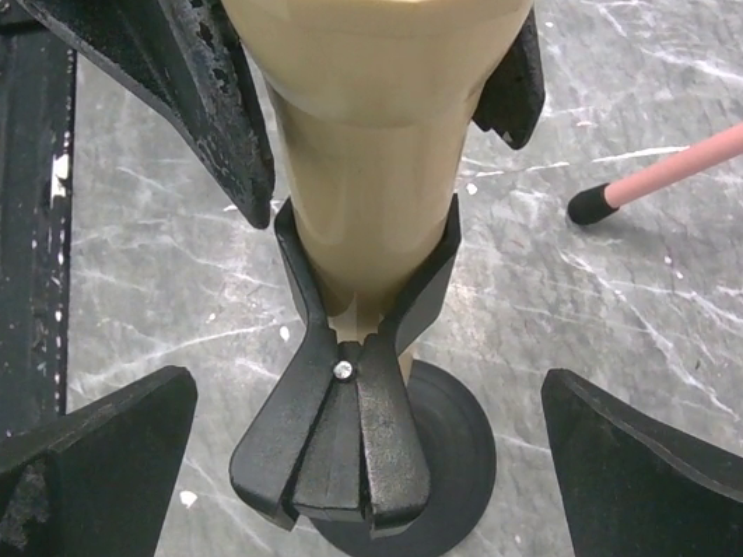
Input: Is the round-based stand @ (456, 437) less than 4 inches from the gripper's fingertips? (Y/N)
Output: N
